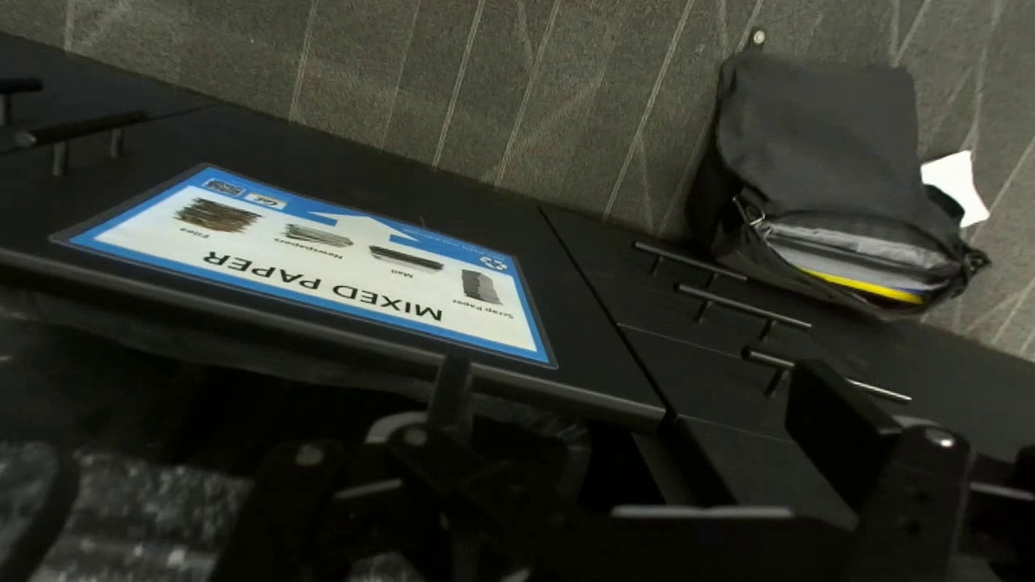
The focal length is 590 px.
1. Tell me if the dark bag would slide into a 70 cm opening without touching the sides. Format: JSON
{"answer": true}
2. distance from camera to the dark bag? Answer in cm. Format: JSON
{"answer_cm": 95}
